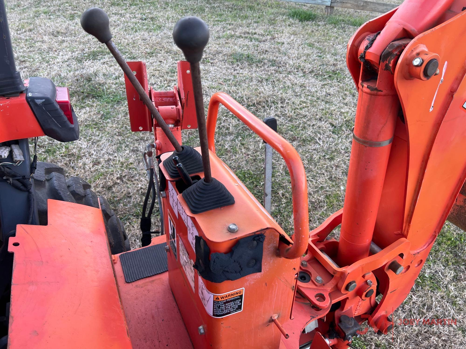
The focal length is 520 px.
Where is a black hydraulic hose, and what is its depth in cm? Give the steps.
Pixel: (159, 201)
Endpoints: (157, 158), (163, 234)
Span in the image = sqrt((163 - 157)^2 + (234 - 158)^2) = 76 px
Real span ≈ 24.3 cm
Distance from the camera = focal length * real span / span in the image = 520 * 24.3 / 76 = 166.3 cm
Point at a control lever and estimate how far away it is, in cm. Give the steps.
Pixel: (192, 52)
Endpoints: (189, 17), (207, 210)
Span in the image = sqrt((207 - 189)^2 + (210 - 17)^2) = 194 px
Real span ≈ 34.2 cm
Distance from the camera = focal length * real span / span in the image = 520 * 34.2 / 194 = 91.7 cm
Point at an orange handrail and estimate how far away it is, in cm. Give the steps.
Pixel: (286, 156)
Endpoints: (222, 92), (306, 250)
Span in the image = sqrt((306 - 222)^2 + (250 - 92)^2) = 179 px
Real span ≈ 34.3 cm
Distance from the camera = focal length * real span / span in the image = 520 * 34.3 / 179 = 99.6 cm
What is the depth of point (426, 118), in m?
1.181
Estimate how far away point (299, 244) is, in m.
1.015
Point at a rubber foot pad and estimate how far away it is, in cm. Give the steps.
Pixel: (144, 262)
Endpoints: (123, 270), (166, 254)
Span in the image = sqrt((166 - 123)^2 + (270 - 254)^2) = 46 px
Real span ≈ 13.8 cm
Distance from the camera = focal length * real span / span in the image = 520 * 13.8 / 46 = 156.0 cm
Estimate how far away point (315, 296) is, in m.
1.355
